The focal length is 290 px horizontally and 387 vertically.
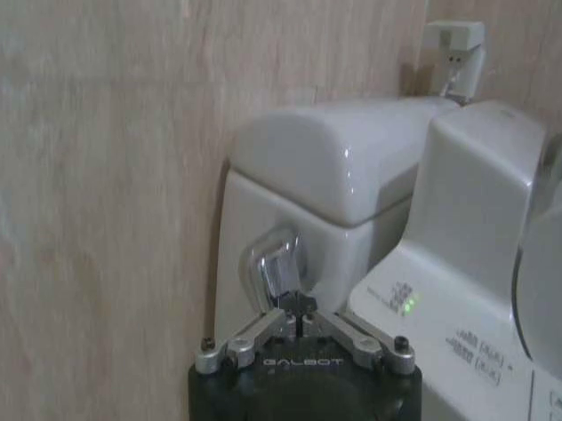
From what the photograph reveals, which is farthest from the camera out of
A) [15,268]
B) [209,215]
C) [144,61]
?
[209,215]

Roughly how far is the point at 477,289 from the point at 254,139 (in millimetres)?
208

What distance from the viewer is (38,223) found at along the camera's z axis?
21.5 centimetres

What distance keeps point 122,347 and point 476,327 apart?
0.963 ft

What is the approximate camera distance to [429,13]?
0.754 meters

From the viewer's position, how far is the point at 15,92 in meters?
0.193

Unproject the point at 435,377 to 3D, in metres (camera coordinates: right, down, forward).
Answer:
(0.074, 0.060, 0.135)

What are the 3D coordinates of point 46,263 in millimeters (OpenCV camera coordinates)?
(-179, 30, 222)

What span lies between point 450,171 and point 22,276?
311 mm

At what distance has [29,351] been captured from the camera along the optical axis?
22.3cm

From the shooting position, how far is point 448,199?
198 millimetres

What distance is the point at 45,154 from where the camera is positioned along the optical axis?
211 millimetres

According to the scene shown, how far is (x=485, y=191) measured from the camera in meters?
0.183

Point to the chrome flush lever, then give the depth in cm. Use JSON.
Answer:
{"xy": [275, 274], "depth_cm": 21.8}

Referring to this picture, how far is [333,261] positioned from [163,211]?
0.172 metres

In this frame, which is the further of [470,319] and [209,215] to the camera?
[209,215]

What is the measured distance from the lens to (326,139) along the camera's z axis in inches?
9.28

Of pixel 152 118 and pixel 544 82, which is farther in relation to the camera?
pixel 544 82
